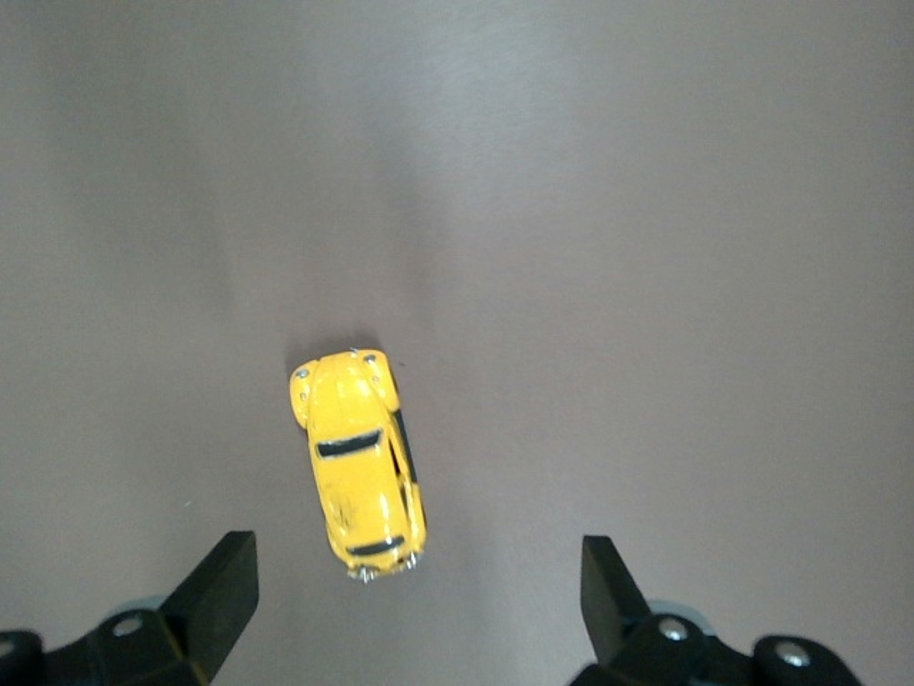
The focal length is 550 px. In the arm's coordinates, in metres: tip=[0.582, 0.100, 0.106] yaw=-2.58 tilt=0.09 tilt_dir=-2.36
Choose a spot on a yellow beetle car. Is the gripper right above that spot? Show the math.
Yellow beetle car: at (344, 393)
Spot straight below the gripper: (416, 444)
Gap right in the picture ≈ -0.031 m
Gap up in the picture ≈ 0.032 m
Picture right, in the arm's axes = (cos(yaw), sin(yaw)) = (cos(-2.58), sin(-2.58)) = (-0.846, -0.533)
Picture up, in the arm's axes = (-sin(yaw), cos(yaw)) = (0.533, -0.846)
Move = gap right × picture right + gap up × picture up = -0.031 × (-0.846, -0.533) + 0.032 × (0.533, -0.846) = (0.043, -0.011) m
Target = tip + move = (0.582, 0.100) + (0.043, -0.011) = (0.625, 0.089) m
Length of the move = √(0.043² + (-0.011)²) = 0.044 m
Lined up (within 0.02 m)? 0.044 ≥ 0.02, so no
